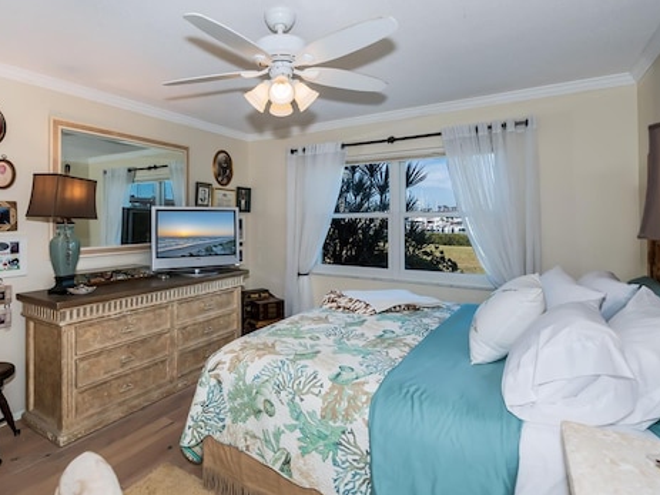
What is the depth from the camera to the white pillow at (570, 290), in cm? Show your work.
Opposite edges: (543, 293), (604, 294)
Actual size across the line of sight ~ 31.2 cm
Size in the image = sqrt((604 - 543)**2 + (294 - 293)**2) = 61 px
Focal length ~ 370 px
Distance = focal length * actual size / size in the image = 370 * 31.2 / 61 = 189.2 cm
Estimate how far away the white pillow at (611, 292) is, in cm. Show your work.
Opposite edges: (585, 274), (620, 311)
Actual size across the line of sight ~ 25.0 cm
Size in the image = sqrt((620 - 585)**2 + (311 - 274)**2) = 51 px
Distance = focal length * actual size / size in the image = 370 * 25.0 / 51 = 181.4 cm
